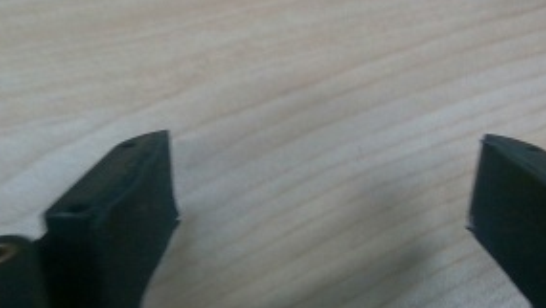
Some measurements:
Question: What's the distance to the spot at pixel column 543, row 113 from the camera position? No need to be exact.
Answer: 13 centimeters

Question: The spot at pixel column 25, row 88 — depth? No need to be exact.
Answer: 12 centimeters

Question: How far is the spot at pixel column 543, row 113 from the spot at pixel column 273, row 125? No need to be exact.
Answer: 9 centimeters

Question: How far is the spot at pixel column 230, row 240 away from the spot at pixel column 127, row 119? No need to be exact.
Answer: 5 centimeters

Question: The spot at pixel column 399, row 100: more than 7.3 centimeters from the lens or not?
Answer: yep

Question: Tell me the distance from the viewpoint to the spot at pixel column 273, row 125. No need to be exact.
Answer: 12 centimeters

